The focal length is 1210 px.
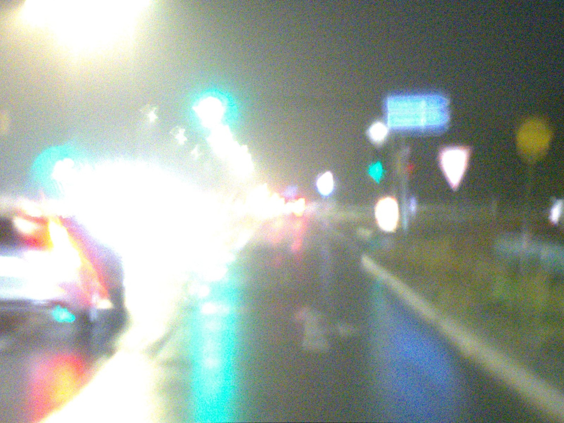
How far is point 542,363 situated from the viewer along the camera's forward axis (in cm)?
1001

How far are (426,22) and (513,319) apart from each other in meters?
36.6

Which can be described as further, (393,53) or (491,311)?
(393,53)

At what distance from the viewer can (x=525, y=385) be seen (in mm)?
9892

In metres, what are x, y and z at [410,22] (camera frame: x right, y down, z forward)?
(5.15, -7.49, 48.17)

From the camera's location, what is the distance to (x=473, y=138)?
48.7 meters

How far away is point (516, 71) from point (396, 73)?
4.79 metres

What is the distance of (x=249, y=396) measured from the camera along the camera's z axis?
30.7ft

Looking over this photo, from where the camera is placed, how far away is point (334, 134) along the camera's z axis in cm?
4877

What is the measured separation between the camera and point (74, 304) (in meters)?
12.8

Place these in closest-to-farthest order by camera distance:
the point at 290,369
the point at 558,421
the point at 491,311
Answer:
the point at 558,421 < the point at 290,369 < the point at 491,311

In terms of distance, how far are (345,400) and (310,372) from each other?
1.37 metres

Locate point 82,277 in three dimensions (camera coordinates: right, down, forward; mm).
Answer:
(-2131, 703, 12955)

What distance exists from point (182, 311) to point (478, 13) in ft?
112

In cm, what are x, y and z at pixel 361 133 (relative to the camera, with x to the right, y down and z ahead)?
(332, -323, 5052)

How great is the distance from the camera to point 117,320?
14.2m

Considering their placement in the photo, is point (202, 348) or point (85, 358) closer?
point (85, 358)

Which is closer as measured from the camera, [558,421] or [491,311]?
[558,421]

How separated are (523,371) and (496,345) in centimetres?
175

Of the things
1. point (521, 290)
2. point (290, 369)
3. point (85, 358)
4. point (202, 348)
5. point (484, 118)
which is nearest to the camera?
point (290, 369)

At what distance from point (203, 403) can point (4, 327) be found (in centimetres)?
411

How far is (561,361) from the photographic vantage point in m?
9.56

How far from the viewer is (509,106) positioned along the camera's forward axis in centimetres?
4809
